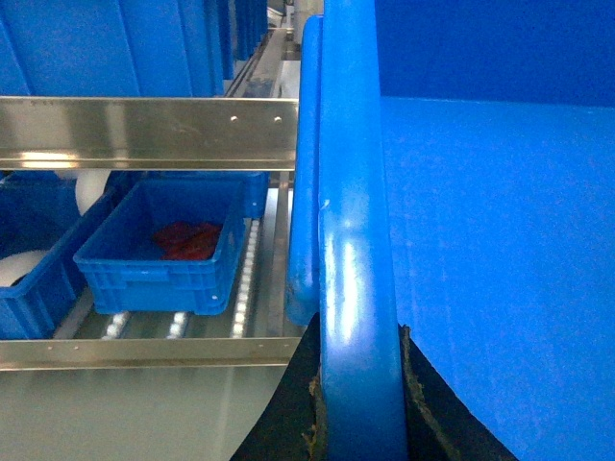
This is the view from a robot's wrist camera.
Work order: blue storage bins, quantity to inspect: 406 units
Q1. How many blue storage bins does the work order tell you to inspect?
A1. The work order lists 406 units to inspect.

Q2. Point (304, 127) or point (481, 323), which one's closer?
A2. Point (304, 127)

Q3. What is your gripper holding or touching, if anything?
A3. The dark gripper tips are at the rounded edge of a large blue item and appear to be touching it.

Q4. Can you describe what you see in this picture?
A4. A large blue item with a rounded vertical edge fills the right side in front of dark gripper tips, while blue open bins, one with something dark red inside, sit among shiny metal bars on the left.

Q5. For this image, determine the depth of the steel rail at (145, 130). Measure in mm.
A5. 504 millimetres

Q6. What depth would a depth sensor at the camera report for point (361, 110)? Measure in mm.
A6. 100 millimetres

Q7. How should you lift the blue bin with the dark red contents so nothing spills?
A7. Keep it level and upright.

